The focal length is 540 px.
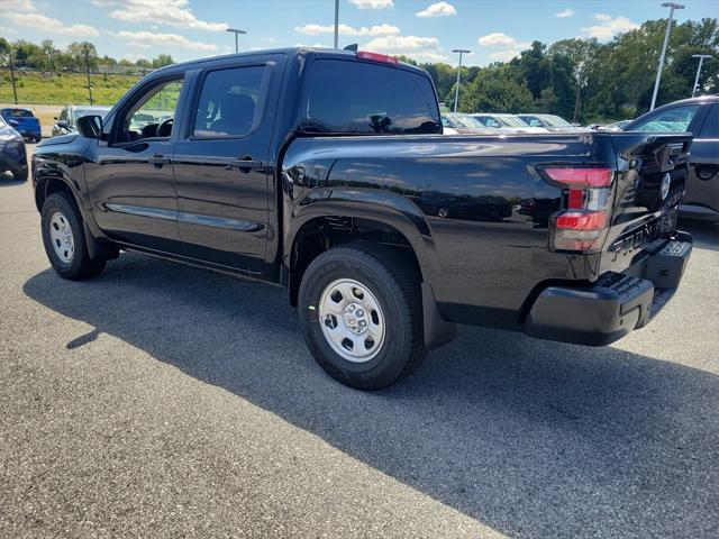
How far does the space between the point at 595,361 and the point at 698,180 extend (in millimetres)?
4520

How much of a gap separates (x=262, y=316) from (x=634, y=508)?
2.96 meters

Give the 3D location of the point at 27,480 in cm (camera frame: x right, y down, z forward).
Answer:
(-143, 90, 231)

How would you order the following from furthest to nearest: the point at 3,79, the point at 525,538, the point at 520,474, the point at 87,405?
the point at 3,79, the point at 87,405, the point at 520,474, the point at 525,538

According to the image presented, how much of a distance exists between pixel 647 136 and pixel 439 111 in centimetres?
219

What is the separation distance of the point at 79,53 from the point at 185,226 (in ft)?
286

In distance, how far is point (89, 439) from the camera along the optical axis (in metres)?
2.62

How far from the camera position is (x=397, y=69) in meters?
4.10

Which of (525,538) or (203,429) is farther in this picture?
(203,429)

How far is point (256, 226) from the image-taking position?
350 cm

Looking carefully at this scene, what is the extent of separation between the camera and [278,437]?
8.74 ft

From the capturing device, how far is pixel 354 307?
10.2 feet

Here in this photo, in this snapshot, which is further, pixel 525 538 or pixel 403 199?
pixel 403 199

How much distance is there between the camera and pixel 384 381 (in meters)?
3.00

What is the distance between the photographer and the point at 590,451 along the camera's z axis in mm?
2576

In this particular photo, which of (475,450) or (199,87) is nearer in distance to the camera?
(475,450)

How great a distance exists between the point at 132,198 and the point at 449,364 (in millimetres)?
2827

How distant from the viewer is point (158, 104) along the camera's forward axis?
4.53 meters

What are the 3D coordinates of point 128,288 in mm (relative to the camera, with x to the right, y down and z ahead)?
(-2132, 171, 4977)

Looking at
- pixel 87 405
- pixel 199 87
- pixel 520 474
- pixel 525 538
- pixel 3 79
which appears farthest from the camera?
pixel 3 79

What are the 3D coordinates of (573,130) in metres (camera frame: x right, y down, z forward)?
(0.97, -0.63, 2.44)

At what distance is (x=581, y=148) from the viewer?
88.1 inches

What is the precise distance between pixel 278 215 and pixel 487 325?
1479 mm
